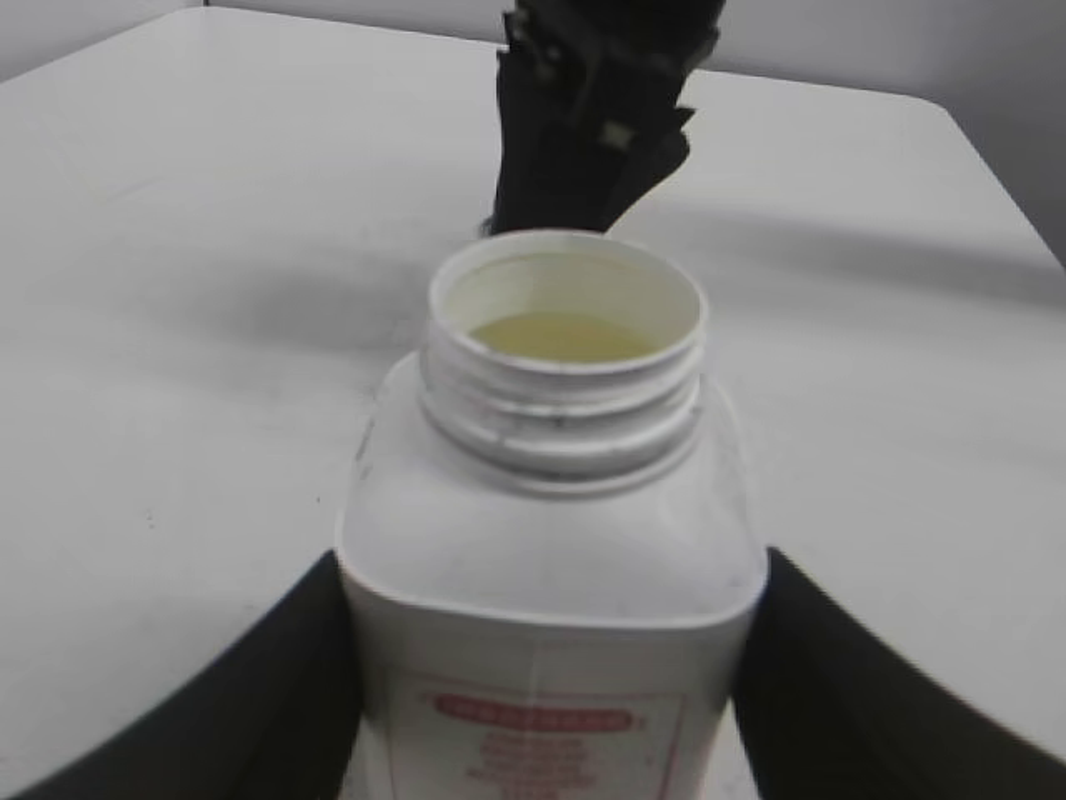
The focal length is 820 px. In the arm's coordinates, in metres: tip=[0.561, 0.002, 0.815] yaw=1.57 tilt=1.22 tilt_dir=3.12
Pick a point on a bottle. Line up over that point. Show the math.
Bottle: at (550, 550)
Spot straight below the gripper: (551, 614)
Offset right in the picture: about -0.002 m
Offset up in the picture: about -0.009 m, after correcting for the viewing angle (in raw pixels, the point is above the landing spot)
Picture right, in the arm's axes = (cos(yaw), sin(yaw)) = (cos(1.57), sin(1.57)) = (0.001, 1.000)
Picture up, in the arm's axes = (-sin(yaw), cos(yaw)) = (-1.000, 0.001)
Move = offset right * picture right + offset up * picture up = -0.002 * (0.001, 1.000) + (-0.009) * (-1.000, 0.001) = (0.009, -0.002) m
Goal = tip + move = (0.561, 0.002) + (0.009, -0.002) = (0.570, 0.000) m
Distance to move = sqrt(0.009^2 + (-0.002)^2) = 0.009 m
Lined up before the move (within 0.02 m)? 0.009 < 0.02, so yes
